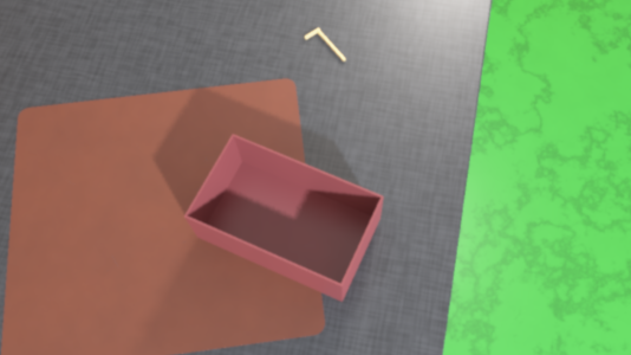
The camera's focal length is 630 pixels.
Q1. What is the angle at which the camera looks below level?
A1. About 66°.

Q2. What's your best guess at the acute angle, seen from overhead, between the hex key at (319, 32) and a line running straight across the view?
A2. About 54°.

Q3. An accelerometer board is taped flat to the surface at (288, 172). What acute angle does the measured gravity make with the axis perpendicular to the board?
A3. About 90°.

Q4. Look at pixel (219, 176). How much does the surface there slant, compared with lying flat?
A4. About 90°.

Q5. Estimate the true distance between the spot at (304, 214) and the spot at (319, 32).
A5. About 0.20 m.

